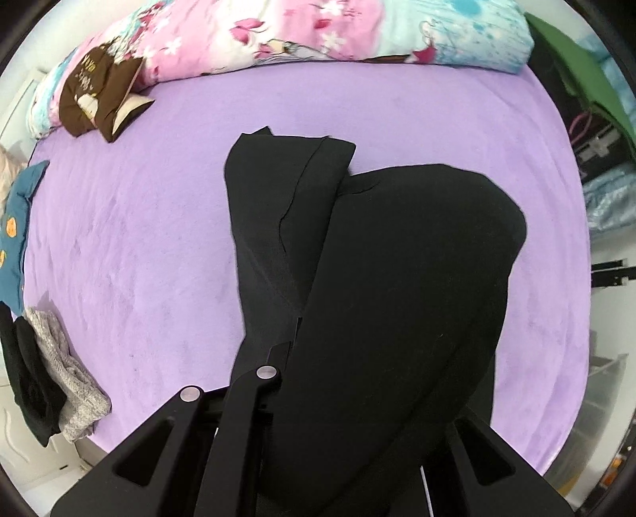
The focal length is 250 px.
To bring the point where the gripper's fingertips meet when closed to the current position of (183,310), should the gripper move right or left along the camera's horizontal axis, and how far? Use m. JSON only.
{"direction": "left", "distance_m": 0.211}

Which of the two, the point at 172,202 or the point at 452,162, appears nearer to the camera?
the point at 452,162

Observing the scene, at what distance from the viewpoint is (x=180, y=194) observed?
0.377m

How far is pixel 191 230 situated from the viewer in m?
0.366

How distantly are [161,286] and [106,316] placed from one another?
19.0 cm

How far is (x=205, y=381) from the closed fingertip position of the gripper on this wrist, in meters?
0.310

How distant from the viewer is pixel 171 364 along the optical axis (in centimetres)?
34.6

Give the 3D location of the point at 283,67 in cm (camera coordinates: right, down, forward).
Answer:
(-6.1, -41.5, 38.4)

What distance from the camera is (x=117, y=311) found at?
370mm

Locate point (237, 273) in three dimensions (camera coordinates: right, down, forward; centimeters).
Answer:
(-10.9, 1.1, 34.2)

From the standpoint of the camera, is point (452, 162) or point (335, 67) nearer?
point (452, 162)

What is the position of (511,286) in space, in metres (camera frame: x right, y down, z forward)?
(0.291, 0.030, 0.271)

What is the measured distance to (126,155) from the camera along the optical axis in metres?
0.412

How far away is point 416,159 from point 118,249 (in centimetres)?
57.6

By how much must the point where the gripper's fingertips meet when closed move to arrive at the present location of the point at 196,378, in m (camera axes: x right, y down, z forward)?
(-0.192, 0.148, 0.210)

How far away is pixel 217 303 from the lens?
0.349 m

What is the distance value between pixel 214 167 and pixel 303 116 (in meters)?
0.176

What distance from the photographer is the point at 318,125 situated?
1.179ft

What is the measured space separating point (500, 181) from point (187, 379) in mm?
608

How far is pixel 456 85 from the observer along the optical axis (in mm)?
325

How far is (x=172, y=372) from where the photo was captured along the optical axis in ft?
1.129

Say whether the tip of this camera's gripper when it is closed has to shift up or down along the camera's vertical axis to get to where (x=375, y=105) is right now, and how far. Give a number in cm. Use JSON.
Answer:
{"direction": "up", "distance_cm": 31.7}

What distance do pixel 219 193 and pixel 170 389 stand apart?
1.158 ft

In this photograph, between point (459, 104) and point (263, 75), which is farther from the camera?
point (263, 75)

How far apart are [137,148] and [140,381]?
1.639 feet
